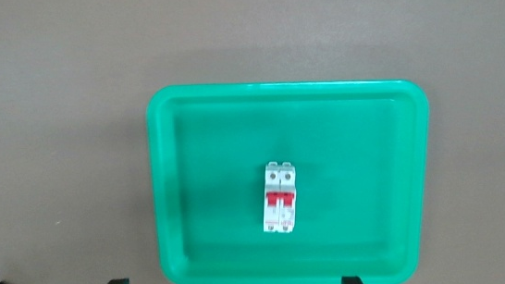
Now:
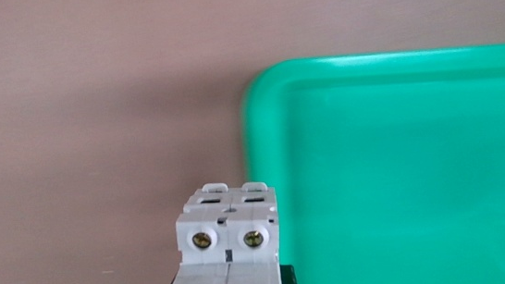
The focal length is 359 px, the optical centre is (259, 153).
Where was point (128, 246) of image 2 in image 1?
[77, 204]
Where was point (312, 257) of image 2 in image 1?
[198, 212]
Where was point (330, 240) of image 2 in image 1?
[209, 200]
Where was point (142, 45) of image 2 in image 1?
[93, 73]
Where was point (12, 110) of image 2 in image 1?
[5, 109]
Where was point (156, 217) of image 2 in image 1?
[97, 183]
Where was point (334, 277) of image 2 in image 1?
[212, 225]
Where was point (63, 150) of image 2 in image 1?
[37, 137]
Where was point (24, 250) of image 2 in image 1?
[3, 206]
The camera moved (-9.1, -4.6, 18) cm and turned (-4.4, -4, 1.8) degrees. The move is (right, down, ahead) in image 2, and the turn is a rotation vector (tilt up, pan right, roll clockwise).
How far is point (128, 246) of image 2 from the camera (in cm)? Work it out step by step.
Match in image 1: (77, 204)
Lens distortion: small
Without the rotation = (77, 204) rotated by (4.4, 4, -1.8) degrees = (110, 180)
Shift in y = 180 - 246 = -66 px
Pixels from centre = 180 - 153 = 27 px
Depth = (focal length · move down - pixels from centre · move ahead) / shift = (359 · (-4.6) - 27 · 18) / (-66) = (-1651.4 - 486) / (-66) = -2137.4 / (-66) = 32.4 cm
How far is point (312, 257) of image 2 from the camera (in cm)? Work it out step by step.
Match in image 1: (198, 212)
Lens distortion: small
Without the rotation = (198, 212) rotated by (4.4, 4, -1.8) degrees = (225, 185)
Shift in x = 225 - 312 = -87 px
Pixels from centre = 225 - 259 = -34 px
Depth = (focal length · move right - pixels from centre · move ahead) / shift = (359 · (-9.1) - (-34) · 18) / (-87) = (-3266.9 - (-612)) / (-87) = -2654.9 / (-87) = 30.5 cm
